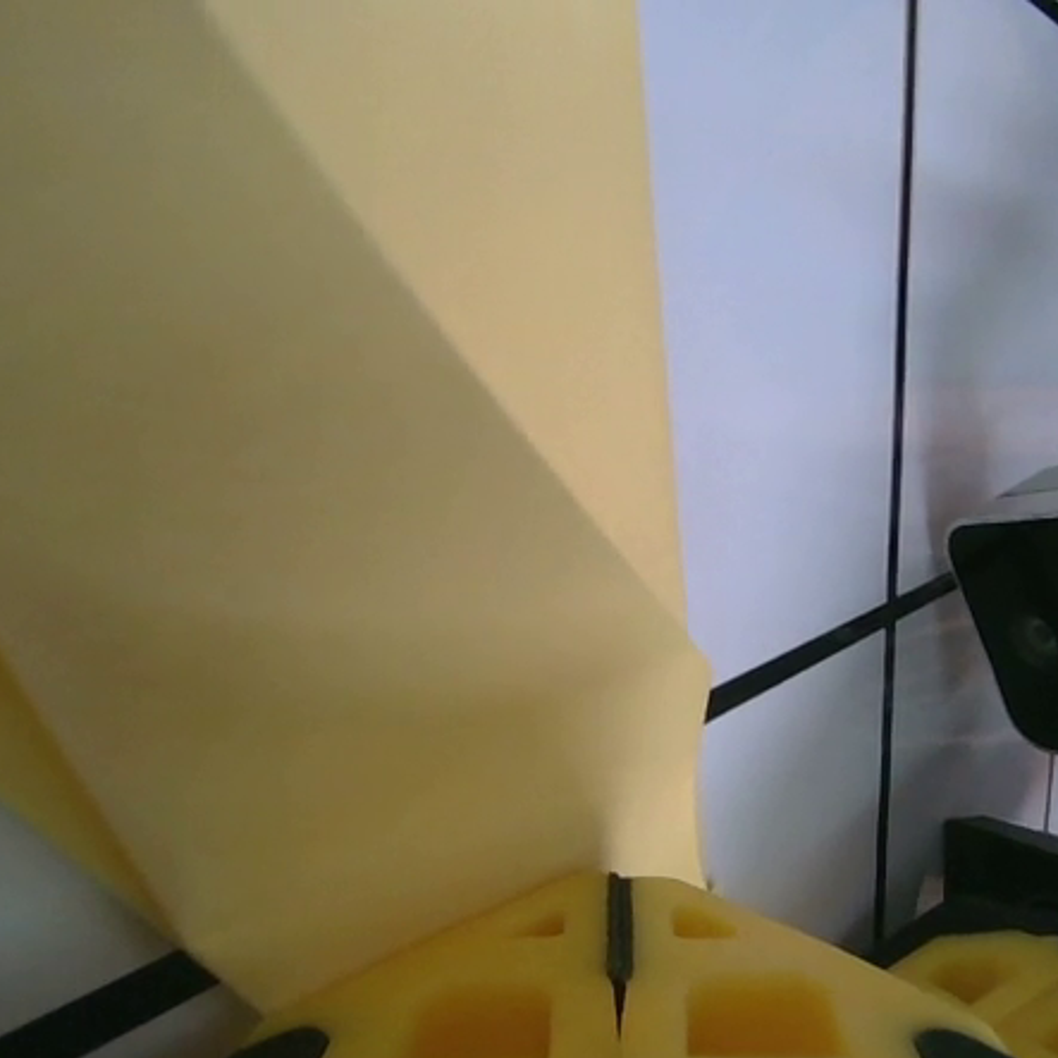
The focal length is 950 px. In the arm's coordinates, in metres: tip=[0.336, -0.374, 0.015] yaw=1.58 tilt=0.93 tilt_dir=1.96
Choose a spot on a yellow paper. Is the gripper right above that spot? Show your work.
Yellow paper: pixel (220, 416)
Going straight down, the gripper lands at: (581, 906)
Error right in the image ~ -0.038 m
Error up in the image ~ 0.049 m
Image right, in the arm's axes = (cos(yaw), sin(yaw)) = (cos(1.58), sin(1.58)) = (-0.009, 1.000)
Image up, in the arm's axes = (-sin(yaw), cos(yaw)) = (-1.000, -0.009)
Move = error right * image right + error up * image up = -0.038 * (-0.009, 1.000) + 0.049 * (-1.000, -0.009) = (-0.049, -0.038) m
New position = tip + move = (0.336, -0.374) + (-0.049, -0.038) = (0.287, -0.412) m
Length of the move = sqrt((-0.049)**2 + (-0.038)**2) = 0.062 m
Lined up (within 0.02 m)? 0.062 >= 0.02, so no
